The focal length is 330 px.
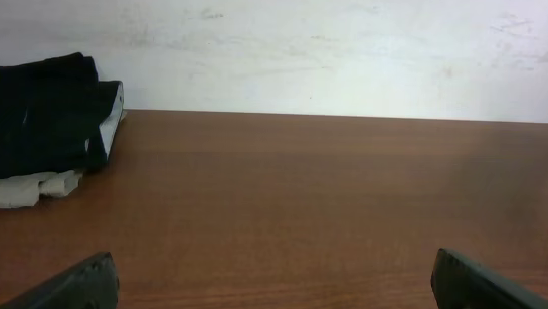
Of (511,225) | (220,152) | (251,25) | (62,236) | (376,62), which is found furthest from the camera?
(376,62)

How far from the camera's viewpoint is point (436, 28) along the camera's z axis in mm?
578

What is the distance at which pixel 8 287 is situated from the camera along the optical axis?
10.75 inches

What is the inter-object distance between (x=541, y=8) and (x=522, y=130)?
0.229 m

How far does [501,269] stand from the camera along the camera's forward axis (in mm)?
329

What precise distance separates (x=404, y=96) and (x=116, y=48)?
1.760 feet

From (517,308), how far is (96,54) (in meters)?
0.634

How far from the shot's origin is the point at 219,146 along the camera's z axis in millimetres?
507

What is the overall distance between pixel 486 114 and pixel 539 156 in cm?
15.1

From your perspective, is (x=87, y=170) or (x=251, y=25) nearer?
(x=87, y=170)

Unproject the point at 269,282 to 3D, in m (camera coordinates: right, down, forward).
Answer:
(-0.004, 0.116, 0.297)

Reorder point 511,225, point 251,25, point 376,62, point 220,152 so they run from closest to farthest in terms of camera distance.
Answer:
point 511,225 → point 220,152 → point 251,25 → point 376,62

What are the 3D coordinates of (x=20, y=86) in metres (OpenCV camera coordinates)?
(-0.385, -0.104, 0.495)

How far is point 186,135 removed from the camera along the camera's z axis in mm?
533

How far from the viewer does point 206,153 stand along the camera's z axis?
1.595ft

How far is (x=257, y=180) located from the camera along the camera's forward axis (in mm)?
436

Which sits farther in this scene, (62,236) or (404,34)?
(404,34)

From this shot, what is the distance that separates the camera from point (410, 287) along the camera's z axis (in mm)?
302

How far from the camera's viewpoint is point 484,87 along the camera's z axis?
0.644 m

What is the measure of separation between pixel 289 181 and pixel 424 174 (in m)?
0.206

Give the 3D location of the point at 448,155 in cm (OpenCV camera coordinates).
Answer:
(28.9, 0.2, 53.4)

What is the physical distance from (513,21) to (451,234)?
461 millimetres

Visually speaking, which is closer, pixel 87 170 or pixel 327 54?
pixel 87 170
